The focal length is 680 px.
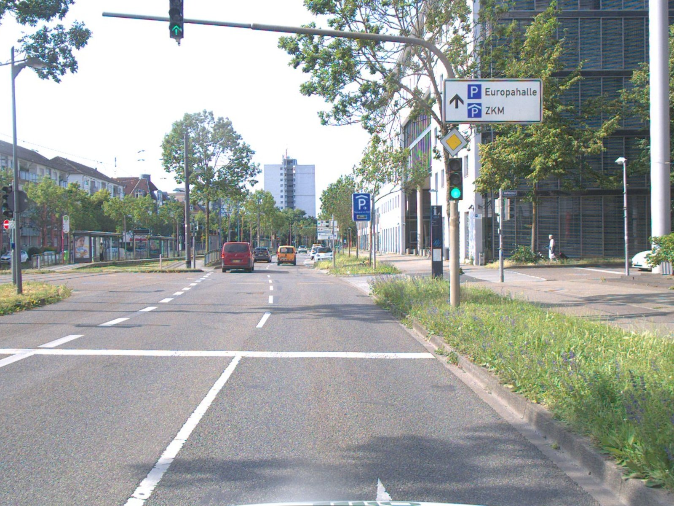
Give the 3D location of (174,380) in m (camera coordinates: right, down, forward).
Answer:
(-1.90, 1.41, 7.94)

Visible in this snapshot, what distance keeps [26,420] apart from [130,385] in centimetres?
161

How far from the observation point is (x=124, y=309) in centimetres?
1691

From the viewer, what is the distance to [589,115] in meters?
36.8

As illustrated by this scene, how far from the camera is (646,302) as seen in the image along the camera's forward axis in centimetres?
1526

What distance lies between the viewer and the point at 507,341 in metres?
8.80

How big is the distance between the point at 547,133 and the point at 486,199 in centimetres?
813

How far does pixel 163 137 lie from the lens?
5305cm

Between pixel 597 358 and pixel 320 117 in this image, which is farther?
pixel 320 117

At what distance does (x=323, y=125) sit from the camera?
17.2 meters

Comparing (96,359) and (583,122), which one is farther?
(583,122)

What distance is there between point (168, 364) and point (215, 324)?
463 centimetres

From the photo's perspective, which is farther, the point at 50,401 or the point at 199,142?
the point at 199,142

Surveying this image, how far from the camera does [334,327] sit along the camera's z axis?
524 inches

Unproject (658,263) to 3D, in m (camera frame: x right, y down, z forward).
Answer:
(11.19, 0.35, 23.83)

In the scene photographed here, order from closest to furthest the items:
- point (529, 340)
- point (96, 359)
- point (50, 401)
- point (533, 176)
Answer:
point (50, 401) < point (529, 340) < point (96, 359) < point (533, 176)

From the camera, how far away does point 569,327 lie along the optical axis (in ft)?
33.2

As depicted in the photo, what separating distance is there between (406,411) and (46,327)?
9.03 metres

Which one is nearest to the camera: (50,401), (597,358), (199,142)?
(50,401)

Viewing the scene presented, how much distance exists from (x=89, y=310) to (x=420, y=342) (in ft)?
29.6

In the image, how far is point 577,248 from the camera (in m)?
42.0

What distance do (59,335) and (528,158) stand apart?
98.8 feet

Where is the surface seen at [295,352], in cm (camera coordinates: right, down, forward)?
(-62, 141, 1013)
